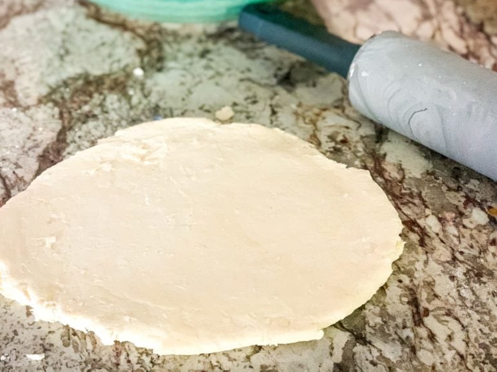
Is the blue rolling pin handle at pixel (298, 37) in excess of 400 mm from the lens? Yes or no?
Yes.
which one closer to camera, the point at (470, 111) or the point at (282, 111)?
The point at (470, 111).
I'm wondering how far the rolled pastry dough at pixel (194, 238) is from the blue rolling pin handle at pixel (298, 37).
Approx. 183 mm.
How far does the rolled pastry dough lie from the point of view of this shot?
Approx. 523 mm.
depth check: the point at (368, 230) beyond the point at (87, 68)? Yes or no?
No.
